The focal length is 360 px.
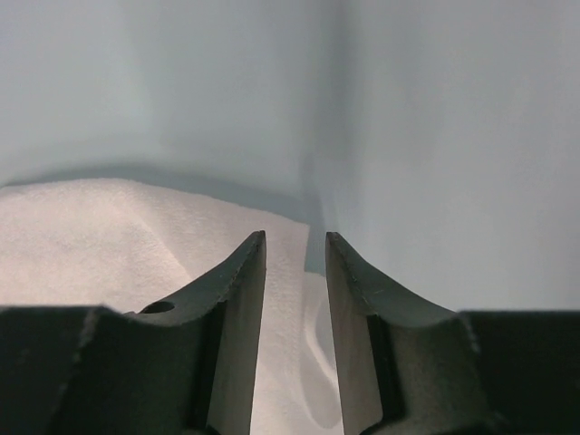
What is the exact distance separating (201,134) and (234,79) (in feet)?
0.119

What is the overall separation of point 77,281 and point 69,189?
6.8 cm

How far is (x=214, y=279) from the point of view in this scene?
0.096m

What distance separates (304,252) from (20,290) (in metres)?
0.230

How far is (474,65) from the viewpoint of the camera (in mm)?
157

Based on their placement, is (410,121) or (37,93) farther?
(37,93)

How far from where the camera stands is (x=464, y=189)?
0.175 meters

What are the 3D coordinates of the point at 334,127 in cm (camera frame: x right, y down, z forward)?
(2.1, -4.8, 18.1)

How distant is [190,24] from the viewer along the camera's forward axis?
184 mm

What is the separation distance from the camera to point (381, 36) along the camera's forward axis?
163 millimetres

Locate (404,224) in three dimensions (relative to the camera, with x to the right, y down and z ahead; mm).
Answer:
(58, 2, 187)

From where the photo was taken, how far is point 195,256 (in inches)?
8.61

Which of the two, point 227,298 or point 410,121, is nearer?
point 227,298

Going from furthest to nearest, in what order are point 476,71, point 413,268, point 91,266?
point 91,266, point 413,268, point 476,71

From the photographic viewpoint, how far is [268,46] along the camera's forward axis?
17.7 cm

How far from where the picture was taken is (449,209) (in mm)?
179

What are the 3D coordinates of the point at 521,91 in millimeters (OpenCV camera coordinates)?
(101, -57, 156)

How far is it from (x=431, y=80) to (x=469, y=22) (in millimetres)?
27

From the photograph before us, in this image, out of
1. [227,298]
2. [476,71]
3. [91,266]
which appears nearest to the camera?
[227,298]

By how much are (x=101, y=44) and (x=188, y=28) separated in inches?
2.23

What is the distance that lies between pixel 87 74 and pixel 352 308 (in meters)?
0.213

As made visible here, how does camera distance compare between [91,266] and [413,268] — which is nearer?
[413,268]

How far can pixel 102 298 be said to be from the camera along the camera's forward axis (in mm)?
251
